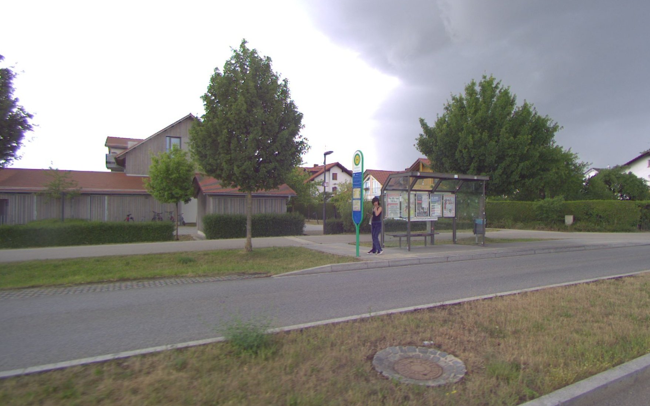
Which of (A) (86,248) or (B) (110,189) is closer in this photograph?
(A) (86,248)

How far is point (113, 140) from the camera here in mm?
42210

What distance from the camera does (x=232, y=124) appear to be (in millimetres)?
10857

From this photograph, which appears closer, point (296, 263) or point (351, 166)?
point (296, 263)

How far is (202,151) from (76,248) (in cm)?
591

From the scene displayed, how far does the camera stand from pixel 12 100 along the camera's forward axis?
897cm

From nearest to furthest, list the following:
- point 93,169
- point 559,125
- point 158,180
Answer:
point 559,125, point 158,180, point 93,169

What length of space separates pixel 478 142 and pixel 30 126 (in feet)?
48.4

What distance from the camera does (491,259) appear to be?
1031 cm

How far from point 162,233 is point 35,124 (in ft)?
25.2

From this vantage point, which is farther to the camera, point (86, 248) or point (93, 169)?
point (93, 169)

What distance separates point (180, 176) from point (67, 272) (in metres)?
12.0

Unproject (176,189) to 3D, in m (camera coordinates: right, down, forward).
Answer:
(-7.79, -0.66, 19.44)

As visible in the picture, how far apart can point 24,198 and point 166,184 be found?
1520 centimetres

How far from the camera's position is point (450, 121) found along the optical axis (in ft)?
53.9

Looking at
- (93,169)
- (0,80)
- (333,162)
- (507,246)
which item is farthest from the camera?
(333,162)

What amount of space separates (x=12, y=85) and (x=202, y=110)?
456cm

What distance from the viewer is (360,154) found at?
10.3m

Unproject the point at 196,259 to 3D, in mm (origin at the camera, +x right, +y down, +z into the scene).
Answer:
(-3879, 1647, 11138)

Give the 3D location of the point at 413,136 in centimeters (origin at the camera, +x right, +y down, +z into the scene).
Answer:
(405, -293, 1655)

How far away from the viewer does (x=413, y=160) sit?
4911cm

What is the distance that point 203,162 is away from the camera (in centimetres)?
1151

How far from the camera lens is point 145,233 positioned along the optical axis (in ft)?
52.5
